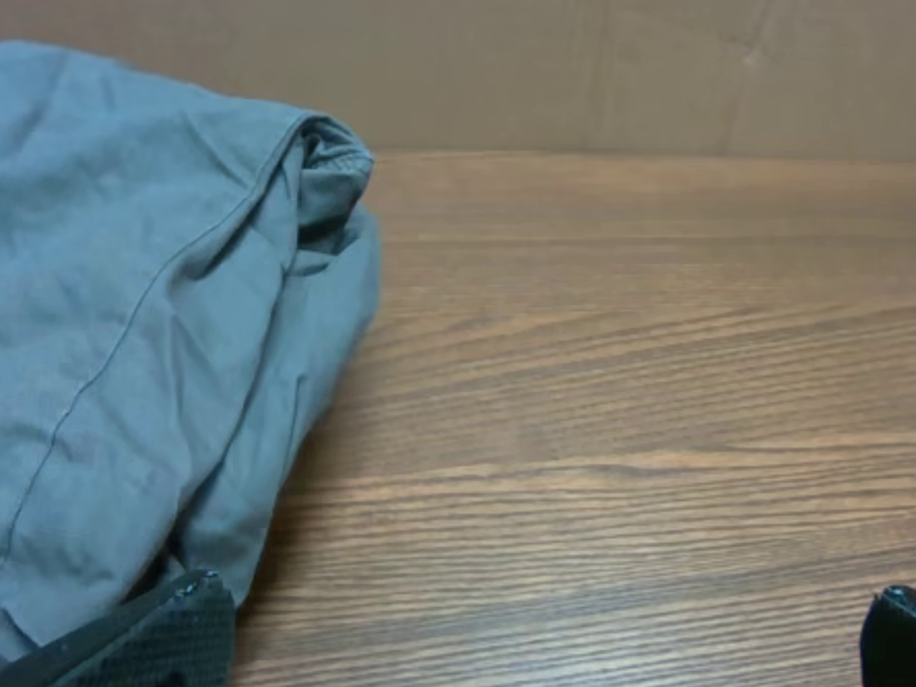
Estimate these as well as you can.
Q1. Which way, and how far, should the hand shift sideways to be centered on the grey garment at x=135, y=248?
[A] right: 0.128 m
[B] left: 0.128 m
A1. [B] left: 0.128 m

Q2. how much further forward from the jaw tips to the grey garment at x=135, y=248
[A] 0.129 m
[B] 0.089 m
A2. [A] 0.129 m

